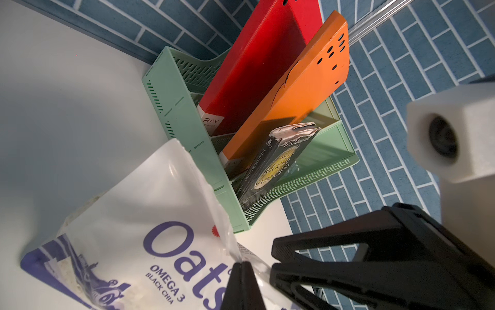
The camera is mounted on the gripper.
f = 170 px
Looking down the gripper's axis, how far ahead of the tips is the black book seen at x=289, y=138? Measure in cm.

Close to 17.5 centimeters.

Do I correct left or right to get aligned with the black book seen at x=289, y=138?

Right for the black book seen at x=289, y=138.

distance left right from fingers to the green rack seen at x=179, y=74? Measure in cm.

That's 10.4 centimeters to the left.

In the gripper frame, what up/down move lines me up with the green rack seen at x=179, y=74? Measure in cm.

The gripper should go 8.4 centimeters up.

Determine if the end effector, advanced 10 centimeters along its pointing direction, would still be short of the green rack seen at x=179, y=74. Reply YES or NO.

YES

